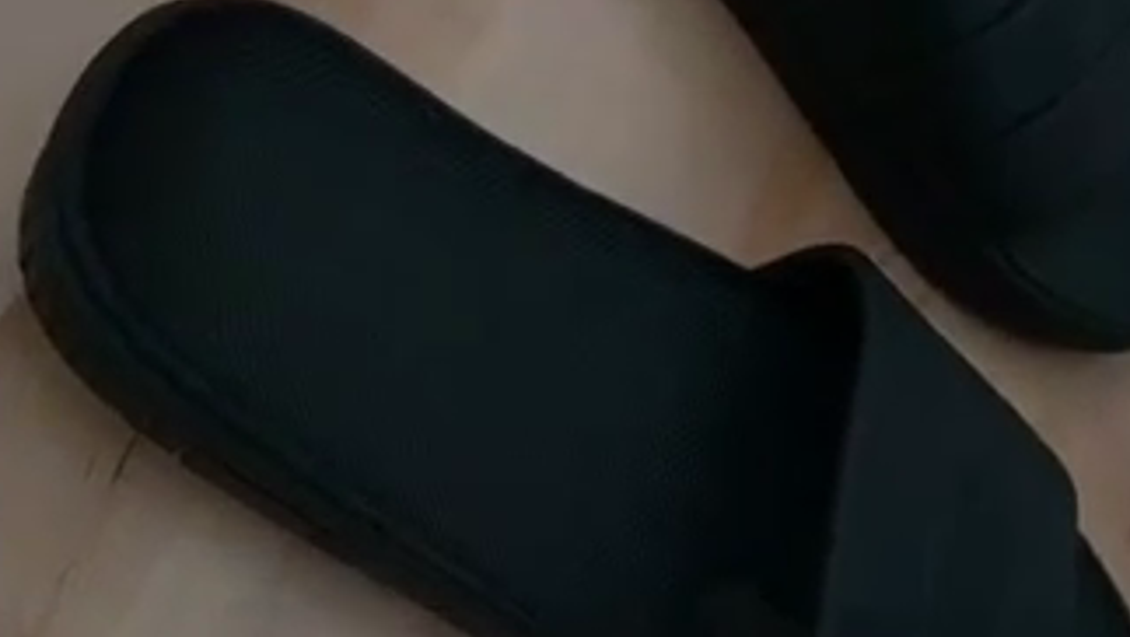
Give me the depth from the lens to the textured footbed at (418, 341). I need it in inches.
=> Roughly 8.1 inches
